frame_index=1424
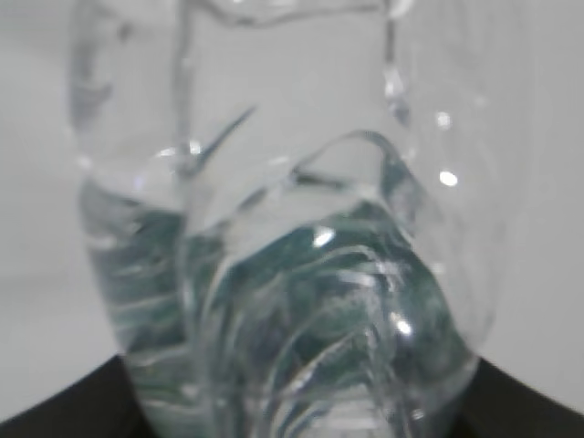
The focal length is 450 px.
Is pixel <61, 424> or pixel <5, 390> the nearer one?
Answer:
pixel <61, 424>
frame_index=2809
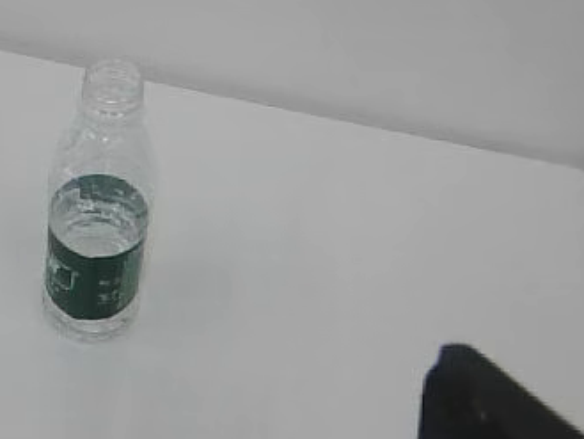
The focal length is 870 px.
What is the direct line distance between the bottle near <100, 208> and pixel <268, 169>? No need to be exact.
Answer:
0.23m
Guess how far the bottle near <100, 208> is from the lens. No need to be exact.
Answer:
0.44m
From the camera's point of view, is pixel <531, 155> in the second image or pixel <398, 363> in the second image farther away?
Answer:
pixel <531, 155> in the second image
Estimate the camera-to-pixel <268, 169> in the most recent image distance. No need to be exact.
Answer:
0.65m
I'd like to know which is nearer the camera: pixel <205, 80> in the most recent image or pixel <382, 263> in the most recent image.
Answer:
pixel <382, 263> in the most recent image
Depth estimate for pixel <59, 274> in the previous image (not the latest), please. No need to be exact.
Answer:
0.31m
